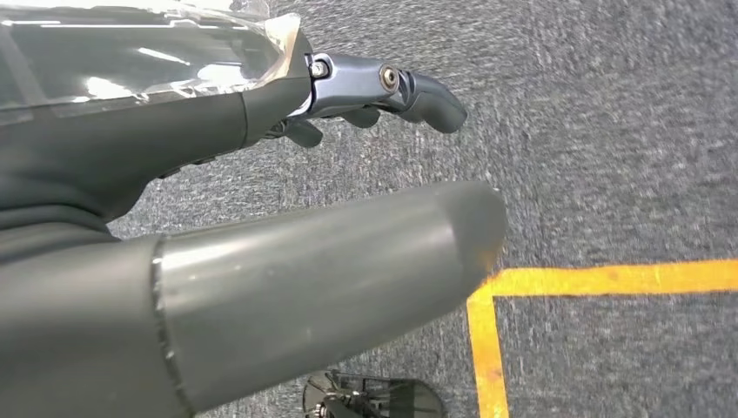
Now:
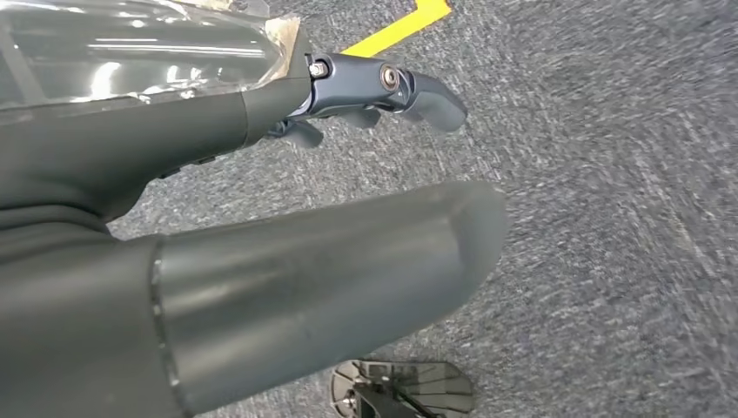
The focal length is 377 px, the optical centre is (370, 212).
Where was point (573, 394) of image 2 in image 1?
out of view
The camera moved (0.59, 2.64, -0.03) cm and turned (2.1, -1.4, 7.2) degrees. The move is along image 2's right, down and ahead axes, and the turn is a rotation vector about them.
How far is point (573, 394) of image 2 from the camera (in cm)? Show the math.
Same point in image 1: out of view, so can't triangulate
Depth by eye ~ 44.4 cm
